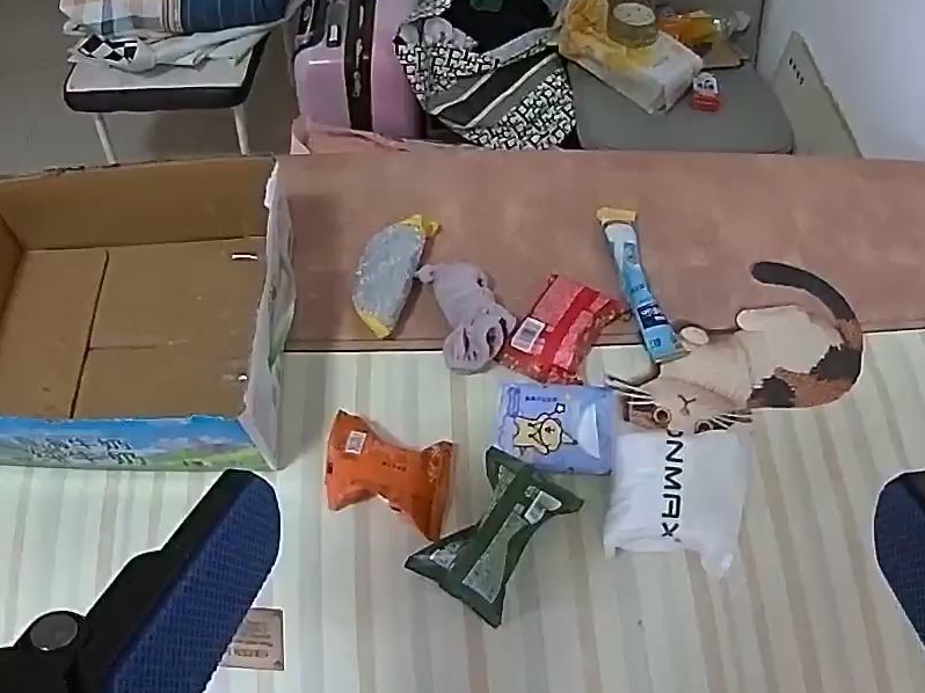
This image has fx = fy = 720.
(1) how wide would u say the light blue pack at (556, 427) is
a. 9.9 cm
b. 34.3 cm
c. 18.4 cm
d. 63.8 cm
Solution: a. 9.9 cm
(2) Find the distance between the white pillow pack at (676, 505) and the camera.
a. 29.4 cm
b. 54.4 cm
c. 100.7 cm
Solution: b. 54.4 cm
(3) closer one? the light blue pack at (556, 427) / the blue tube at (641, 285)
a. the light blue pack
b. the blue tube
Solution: a. the light blue pack
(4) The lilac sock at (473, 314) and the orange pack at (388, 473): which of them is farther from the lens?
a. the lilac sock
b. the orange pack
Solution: a. the lilac sock
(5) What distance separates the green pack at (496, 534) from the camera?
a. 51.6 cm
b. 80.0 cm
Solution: a. 51.6 cm
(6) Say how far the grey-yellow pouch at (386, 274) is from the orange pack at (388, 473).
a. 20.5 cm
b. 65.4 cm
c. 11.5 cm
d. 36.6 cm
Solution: a. 20.5 cm
